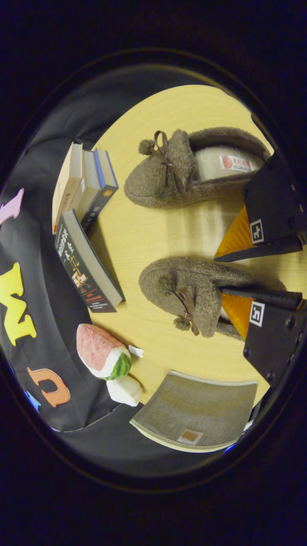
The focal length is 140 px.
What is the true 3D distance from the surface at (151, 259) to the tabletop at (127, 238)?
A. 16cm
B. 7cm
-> B. 7cm
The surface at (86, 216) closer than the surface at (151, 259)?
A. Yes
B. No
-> B. No
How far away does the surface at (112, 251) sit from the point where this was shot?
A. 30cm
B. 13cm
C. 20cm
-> A. 30cm
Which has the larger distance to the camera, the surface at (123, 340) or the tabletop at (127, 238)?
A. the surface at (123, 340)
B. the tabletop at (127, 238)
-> A. the surface at (123, 340)
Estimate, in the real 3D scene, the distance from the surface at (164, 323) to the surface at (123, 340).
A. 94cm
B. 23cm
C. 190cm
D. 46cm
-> B. 23cm
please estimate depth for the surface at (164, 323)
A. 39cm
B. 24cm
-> B. 24cm
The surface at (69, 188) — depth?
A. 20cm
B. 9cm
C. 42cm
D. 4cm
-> A. 20cm
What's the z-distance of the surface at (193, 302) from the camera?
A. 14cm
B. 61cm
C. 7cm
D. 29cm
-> A. 14cm
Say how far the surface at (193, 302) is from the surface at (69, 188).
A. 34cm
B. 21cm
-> A. 34cm
